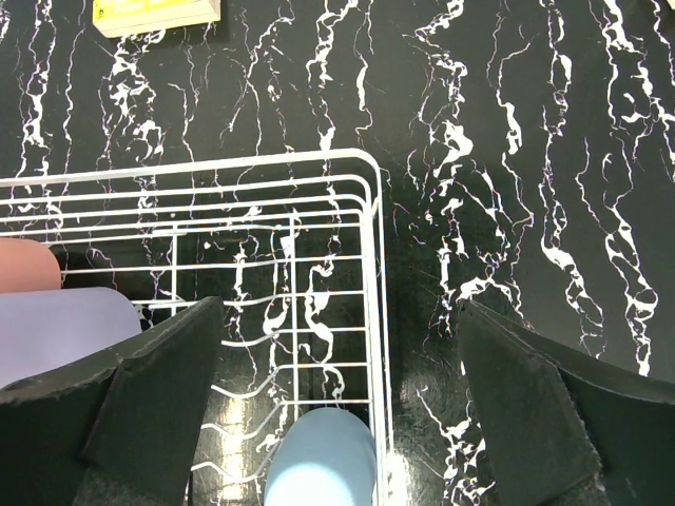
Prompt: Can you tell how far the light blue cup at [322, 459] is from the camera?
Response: 9.3 in

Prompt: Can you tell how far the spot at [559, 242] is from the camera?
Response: 14.4 in

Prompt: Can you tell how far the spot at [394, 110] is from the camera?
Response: 15.9 in

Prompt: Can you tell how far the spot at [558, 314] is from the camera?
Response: 14.0 in

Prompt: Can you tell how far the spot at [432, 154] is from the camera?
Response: 15.4 in

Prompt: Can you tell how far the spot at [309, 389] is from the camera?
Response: 14.4 in

